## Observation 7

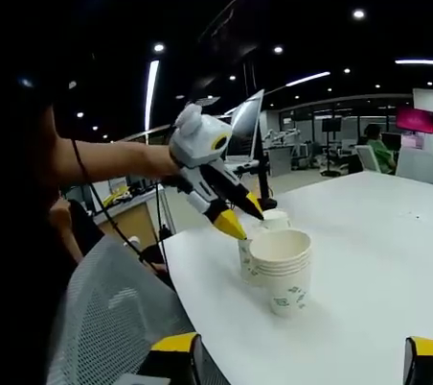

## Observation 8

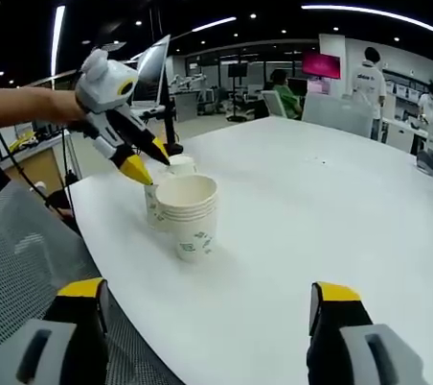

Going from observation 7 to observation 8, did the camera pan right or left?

right

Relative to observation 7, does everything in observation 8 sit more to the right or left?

left

